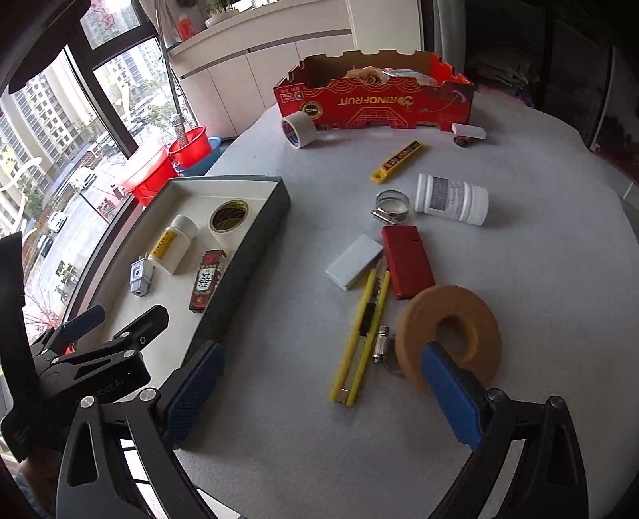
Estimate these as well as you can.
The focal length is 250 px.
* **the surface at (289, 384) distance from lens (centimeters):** 17.4
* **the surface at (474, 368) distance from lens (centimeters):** 13.4
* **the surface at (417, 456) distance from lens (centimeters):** 12.9
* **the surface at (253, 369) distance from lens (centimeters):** 18.4
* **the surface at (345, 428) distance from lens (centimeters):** 15.1
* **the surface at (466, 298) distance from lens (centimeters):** 16.0
